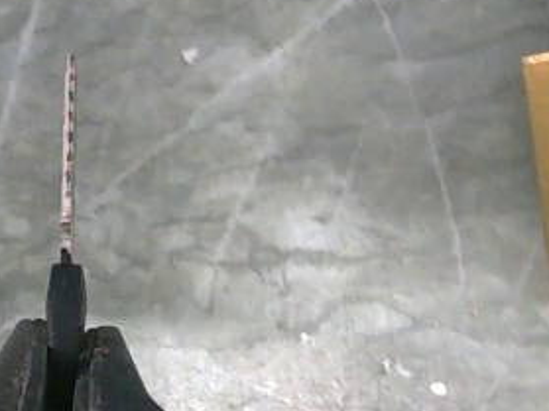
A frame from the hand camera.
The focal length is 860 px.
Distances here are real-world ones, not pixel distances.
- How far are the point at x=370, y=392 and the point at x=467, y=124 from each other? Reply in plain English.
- Roughly 0.064 m.
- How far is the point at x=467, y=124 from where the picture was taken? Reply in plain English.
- 0.187 m from the camera.
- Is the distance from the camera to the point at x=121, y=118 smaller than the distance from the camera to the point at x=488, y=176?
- Nope
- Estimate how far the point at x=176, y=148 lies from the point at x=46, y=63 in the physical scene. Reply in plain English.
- Straight line: 0.045 m.
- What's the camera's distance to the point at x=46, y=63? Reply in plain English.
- The point at x=46, y=63 sits about 0.226 m away.
